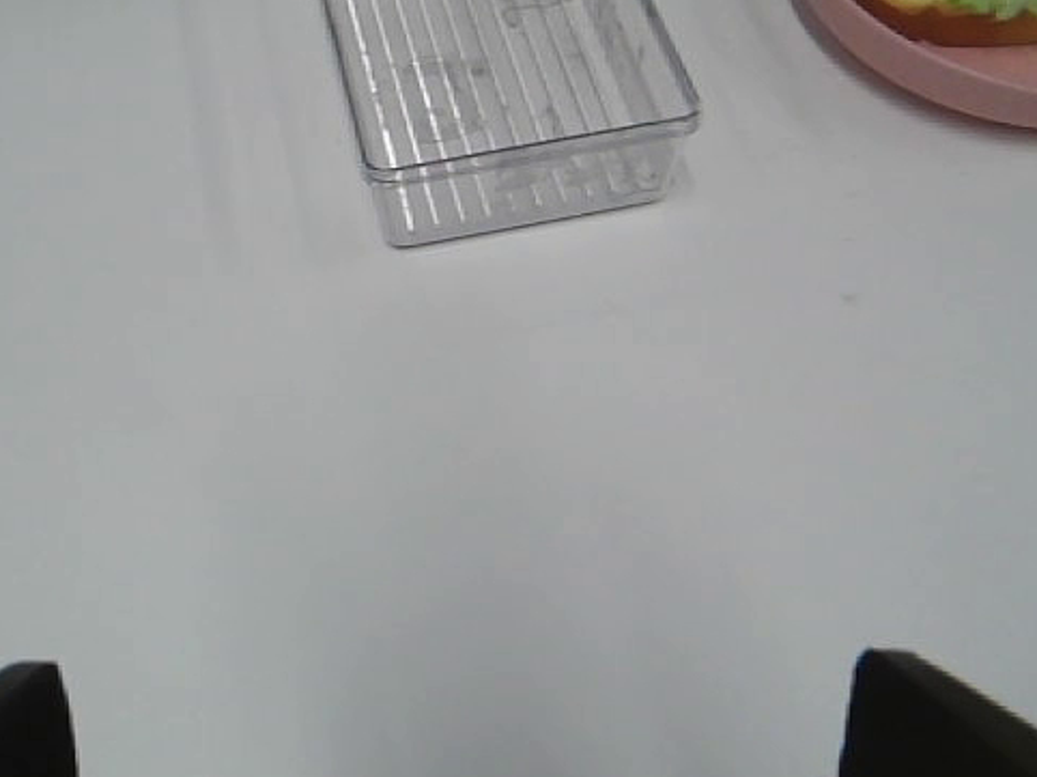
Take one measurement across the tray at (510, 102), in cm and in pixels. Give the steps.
True span ≈ 14.3 cm
Edges: (354, 117), (678, 57)
Span in the image = √((678 − 354)² + (117 − 57)²) = 330 px
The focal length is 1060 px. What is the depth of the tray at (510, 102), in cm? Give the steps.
Distance = focal length × true span ÷ span in the image = 1060 × 14.3 ÷ 330 = 45.9 cm
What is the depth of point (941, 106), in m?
0.472
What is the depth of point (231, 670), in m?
0.350
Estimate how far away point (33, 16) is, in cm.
50.3
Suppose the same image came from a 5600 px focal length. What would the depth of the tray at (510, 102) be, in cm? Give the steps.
Distance = focal length × true span ÷ span in the image = 5600 × 14.3 ÷ 330 = 242.7 cm
